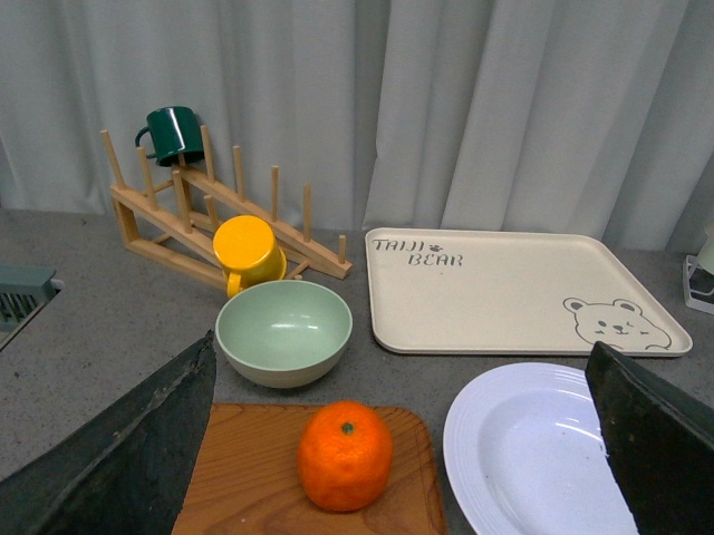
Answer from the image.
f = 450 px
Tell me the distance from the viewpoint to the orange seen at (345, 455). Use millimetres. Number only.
304

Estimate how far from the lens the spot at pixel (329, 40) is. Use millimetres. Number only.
570

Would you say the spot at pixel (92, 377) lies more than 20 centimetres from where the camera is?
Yes

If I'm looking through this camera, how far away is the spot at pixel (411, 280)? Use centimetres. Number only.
61.9

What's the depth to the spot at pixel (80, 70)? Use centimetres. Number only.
62.9

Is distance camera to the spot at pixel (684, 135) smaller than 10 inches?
No

